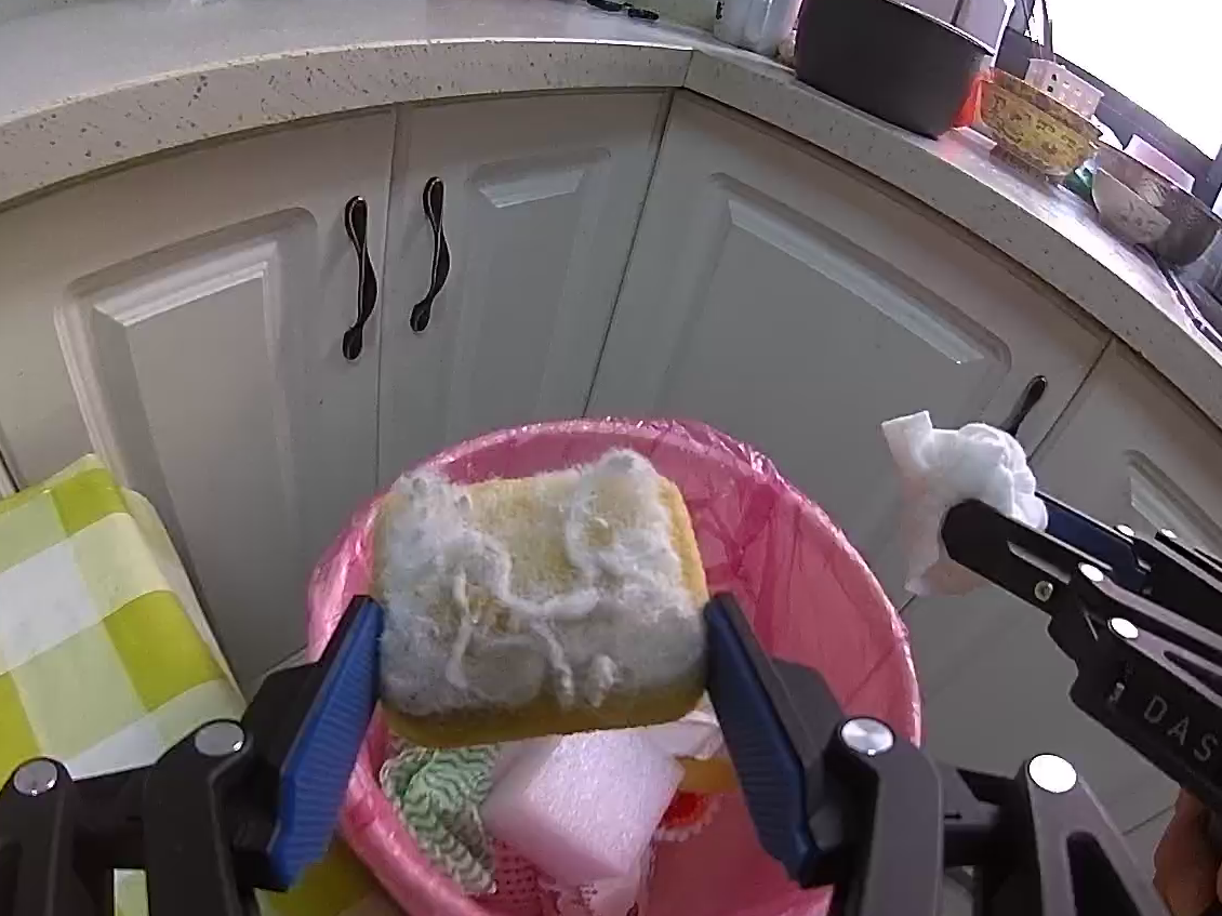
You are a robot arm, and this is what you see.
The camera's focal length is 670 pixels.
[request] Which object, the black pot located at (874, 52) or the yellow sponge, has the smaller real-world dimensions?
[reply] The yellow sponge
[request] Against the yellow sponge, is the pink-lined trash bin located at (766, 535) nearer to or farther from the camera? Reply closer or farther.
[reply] Farther
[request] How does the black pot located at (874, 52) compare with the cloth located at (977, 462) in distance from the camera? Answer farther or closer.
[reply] Farther
